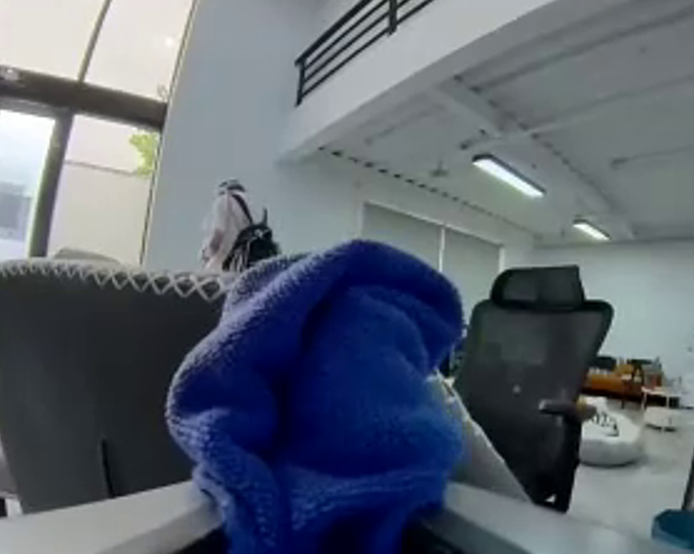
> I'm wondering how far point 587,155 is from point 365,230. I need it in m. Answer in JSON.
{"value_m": 2.87}
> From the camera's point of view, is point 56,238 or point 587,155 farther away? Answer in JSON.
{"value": "point 587,155"}
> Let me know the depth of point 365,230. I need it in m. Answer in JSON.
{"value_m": 5.05}
